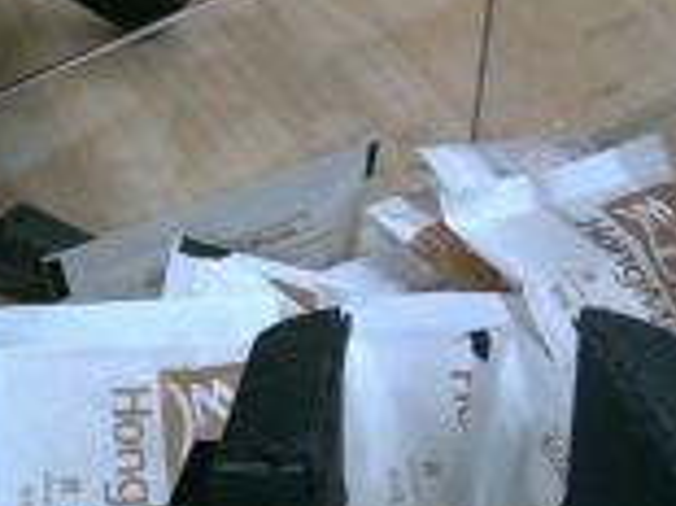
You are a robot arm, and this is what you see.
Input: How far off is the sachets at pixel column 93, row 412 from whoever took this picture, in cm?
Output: 14.6
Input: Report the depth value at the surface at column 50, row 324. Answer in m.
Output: 0.152
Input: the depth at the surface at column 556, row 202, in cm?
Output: 18.3
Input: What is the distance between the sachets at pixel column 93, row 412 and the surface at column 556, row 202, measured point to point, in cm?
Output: 9.4
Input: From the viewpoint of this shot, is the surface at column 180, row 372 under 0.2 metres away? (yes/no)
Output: Yes.
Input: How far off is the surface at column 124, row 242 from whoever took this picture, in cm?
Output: 17.6
